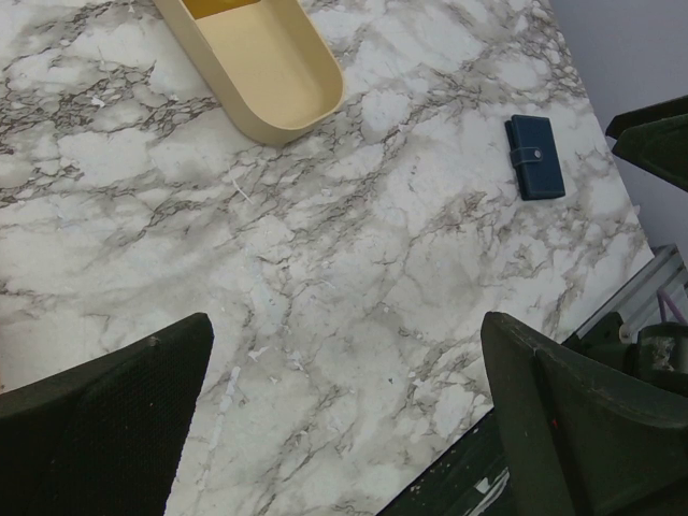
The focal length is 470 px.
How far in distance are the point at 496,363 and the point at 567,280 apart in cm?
51.1

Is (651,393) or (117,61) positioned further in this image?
(117,61)

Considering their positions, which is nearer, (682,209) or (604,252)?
(604,252)

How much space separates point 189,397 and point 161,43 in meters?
0.35

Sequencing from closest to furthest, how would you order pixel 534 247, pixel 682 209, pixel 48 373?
1. pixel 48 373
2. pixel 534 247
3. pixel 682 209

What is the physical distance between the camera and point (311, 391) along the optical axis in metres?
0.39

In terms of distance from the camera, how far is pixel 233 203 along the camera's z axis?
39.0 centimetres

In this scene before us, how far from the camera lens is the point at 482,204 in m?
0.53

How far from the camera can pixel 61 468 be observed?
0.08m

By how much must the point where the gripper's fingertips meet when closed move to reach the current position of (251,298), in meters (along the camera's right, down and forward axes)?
(-0.076, 0.012, 0.234)

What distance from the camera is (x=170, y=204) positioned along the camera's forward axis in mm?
365

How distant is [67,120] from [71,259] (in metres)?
0.10

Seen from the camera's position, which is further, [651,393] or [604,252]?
[604,252]

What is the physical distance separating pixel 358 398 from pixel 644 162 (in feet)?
0.96

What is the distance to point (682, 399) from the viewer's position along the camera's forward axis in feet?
0.25

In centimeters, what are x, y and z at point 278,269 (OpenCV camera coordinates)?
(-5.4, 1.0, 39.8)

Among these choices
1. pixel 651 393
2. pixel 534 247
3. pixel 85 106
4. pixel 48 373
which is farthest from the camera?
pixel 534 247

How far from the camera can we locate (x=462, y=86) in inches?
21.68

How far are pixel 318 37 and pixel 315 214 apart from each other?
0.15 m

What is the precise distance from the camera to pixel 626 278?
64.8cm

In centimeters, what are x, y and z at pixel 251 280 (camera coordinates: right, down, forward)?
(-7.5, 1.8, 38.5)

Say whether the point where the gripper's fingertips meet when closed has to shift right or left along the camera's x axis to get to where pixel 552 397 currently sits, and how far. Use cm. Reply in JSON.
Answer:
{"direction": "right", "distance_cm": 4.2}

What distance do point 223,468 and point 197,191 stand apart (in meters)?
0.21

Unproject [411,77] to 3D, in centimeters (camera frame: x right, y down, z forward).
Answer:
(7.5, -19.9, 51.2)

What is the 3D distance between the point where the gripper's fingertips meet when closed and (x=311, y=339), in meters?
0.26

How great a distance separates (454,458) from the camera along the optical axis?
0.45 m

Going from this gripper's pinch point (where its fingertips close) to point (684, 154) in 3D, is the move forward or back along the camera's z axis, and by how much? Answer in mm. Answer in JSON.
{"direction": "forward", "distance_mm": 49}
